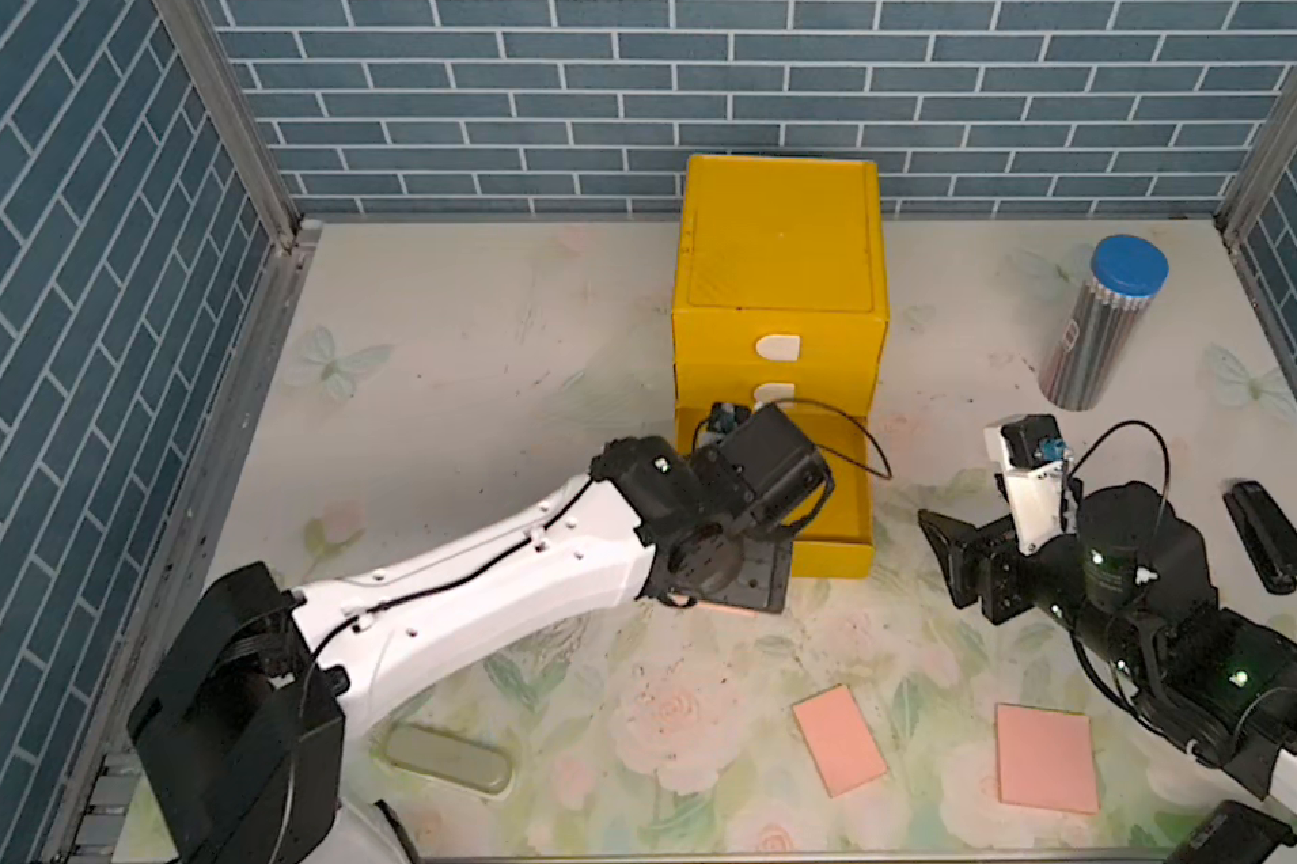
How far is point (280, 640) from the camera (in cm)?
47.2
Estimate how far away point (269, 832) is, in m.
0.437
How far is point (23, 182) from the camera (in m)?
0.809
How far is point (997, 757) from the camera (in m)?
0.834
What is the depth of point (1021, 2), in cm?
104.2
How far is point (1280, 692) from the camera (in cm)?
56.0
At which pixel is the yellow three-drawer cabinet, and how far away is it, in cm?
(780, 298), 87.1 cm
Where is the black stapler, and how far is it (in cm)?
(1278, 554), 92.5 cm
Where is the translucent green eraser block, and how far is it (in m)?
(423, 753), 0.813 m
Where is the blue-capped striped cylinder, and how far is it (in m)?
(1092, 343), 0.982 m
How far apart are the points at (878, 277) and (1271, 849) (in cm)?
50.0
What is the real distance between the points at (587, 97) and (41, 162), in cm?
52.6
